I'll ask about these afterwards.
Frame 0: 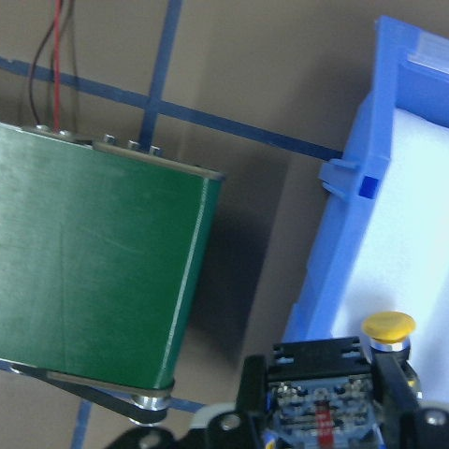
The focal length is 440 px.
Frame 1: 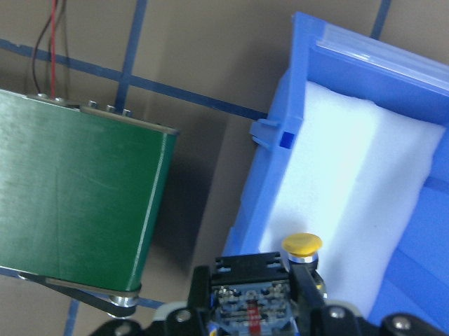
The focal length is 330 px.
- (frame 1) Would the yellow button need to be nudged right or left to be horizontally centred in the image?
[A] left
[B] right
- A
